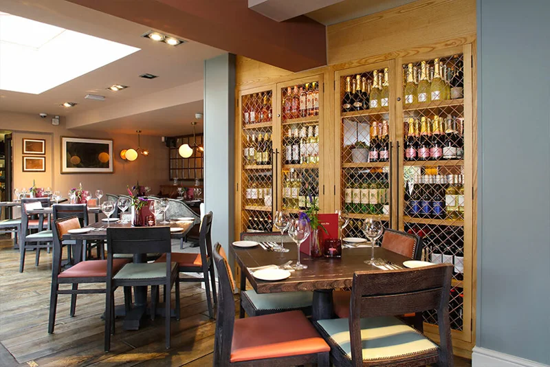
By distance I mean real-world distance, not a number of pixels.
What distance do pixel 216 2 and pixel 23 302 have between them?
363 centimetres

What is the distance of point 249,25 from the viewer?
9.10 feet

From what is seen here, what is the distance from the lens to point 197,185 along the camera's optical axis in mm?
9586

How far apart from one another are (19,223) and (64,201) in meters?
1.75

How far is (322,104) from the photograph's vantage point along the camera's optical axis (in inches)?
137

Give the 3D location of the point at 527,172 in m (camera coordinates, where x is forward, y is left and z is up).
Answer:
(2.30, -1.61, 0.07)

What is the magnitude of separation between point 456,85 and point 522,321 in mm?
1706

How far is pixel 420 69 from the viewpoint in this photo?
2928 mm

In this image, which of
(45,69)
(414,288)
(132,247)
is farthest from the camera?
(45,69)

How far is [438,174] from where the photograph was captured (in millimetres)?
2852

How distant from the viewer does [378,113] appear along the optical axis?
3.15m

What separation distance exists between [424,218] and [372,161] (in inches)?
26.2

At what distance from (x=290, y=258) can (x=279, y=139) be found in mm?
1908

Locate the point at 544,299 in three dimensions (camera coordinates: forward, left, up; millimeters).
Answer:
(2236, -1673, -718)

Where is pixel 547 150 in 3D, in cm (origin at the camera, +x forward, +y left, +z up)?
(222, -168, 21)

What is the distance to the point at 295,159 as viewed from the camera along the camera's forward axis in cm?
376

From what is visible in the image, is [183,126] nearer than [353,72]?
No

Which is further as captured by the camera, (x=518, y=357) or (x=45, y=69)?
(x=45, y=69)

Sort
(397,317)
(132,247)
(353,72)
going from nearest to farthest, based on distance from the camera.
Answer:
(397,317) < (132,247) < (353,72)

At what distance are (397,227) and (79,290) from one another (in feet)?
8.59

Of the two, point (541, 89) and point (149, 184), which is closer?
point (541, 89)

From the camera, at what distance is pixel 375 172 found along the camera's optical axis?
10.5 feet

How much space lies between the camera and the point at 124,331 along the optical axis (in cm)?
311
